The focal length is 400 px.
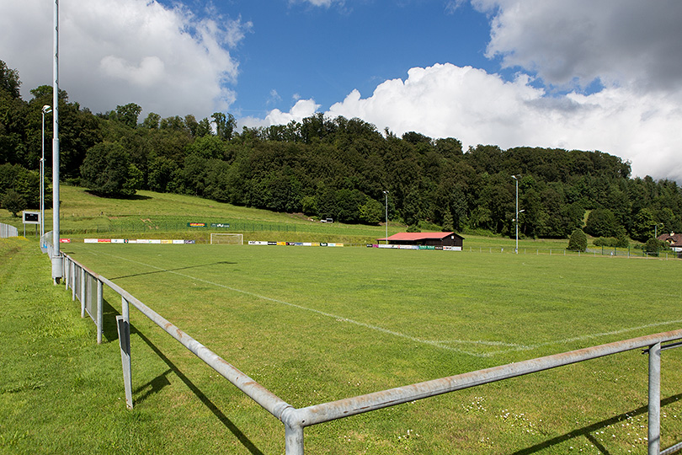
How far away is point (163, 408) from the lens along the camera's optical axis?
4.41 m

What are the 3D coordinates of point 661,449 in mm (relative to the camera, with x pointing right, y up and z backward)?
(2735, -1894, -3436)

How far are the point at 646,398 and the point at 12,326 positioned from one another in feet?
33.6

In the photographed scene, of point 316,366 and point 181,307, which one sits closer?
point 316,366

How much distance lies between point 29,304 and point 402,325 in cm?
900

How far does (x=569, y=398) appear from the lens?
4719mm

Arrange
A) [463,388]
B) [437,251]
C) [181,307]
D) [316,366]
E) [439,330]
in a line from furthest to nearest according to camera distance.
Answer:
[437,251], [181,307], [439,330], [316,366], [463,388]

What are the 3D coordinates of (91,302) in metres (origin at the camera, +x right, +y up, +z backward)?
(-4.69, -1.40, -7.55)

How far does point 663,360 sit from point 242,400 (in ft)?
20.8

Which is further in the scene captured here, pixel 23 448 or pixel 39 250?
pixel 39 250

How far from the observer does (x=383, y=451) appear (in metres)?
3.56

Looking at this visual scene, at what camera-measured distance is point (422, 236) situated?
73.8 m

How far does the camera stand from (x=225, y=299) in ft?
37.7

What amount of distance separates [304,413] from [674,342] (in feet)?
10.8

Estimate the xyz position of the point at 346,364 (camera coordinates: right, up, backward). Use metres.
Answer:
(0.08, -2.00, -5.89)

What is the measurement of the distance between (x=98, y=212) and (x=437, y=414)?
270ft

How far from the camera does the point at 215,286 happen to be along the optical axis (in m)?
14.3

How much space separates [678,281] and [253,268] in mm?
21489

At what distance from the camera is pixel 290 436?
1611mm

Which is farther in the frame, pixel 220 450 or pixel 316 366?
pixel 316 366

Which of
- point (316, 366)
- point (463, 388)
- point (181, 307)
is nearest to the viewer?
point (463, 388)

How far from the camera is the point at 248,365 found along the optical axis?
5816mm

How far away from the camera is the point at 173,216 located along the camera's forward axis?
254 ft
